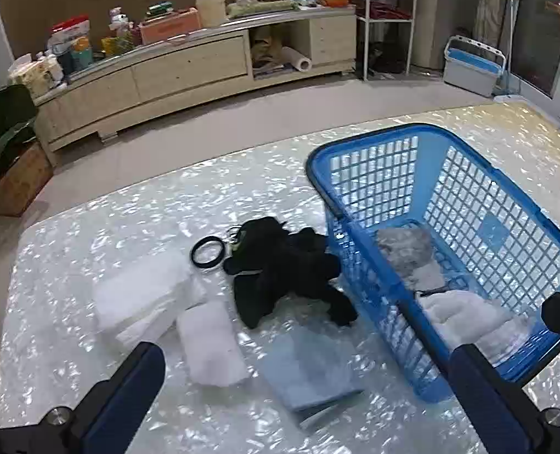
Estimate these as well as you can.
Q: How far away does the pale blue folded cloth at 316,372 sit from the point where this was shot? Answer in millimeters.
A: Its depth is about 299 millimeters.
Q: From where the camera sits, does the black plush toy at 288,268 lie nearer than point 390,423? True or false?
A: False.
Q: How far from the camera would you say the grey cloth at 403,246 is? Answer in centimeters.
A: 37 centimeters or so.
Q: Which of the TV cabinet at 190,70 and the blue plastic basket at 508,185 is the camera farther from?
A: I'd go with the TV cabinet.
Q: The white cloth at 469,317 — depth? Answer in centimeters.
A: Approximately 28 centimeters.
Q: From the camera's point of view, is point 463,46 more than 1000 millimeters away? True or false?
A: True.
